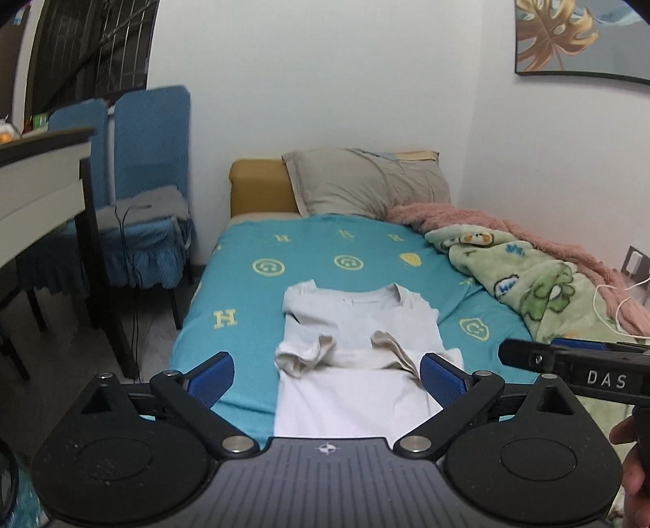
> Camera-to-pink blanket located at (466, 219) range?
87.5 cm
> Compared with the grey pillow located at (365, 182), is the teal bed sheet located at (243, 293) farther from the camera? Return a boolean.
False
> Could you estimate how far the white T-shirt located at (358, 349) is from the camera?
43.3 cm
> Out of the green cartoon blanket located at (528, 280) and pixel (93, 121), which is closer in?
The green cartoon blanket located at (528, 280)
